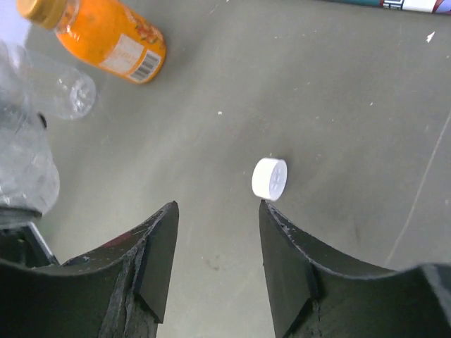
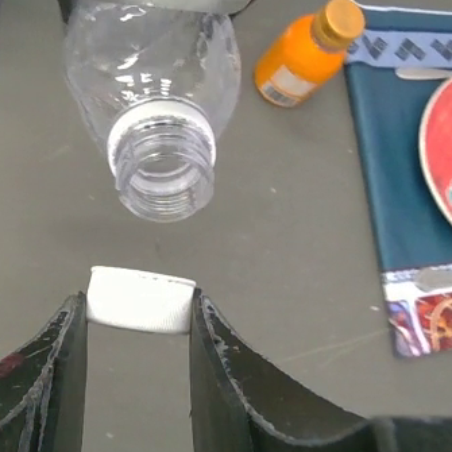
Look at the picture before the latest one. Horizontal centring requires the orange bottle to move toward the right.
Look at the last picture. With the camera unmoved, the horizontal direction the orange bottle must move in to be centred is left.
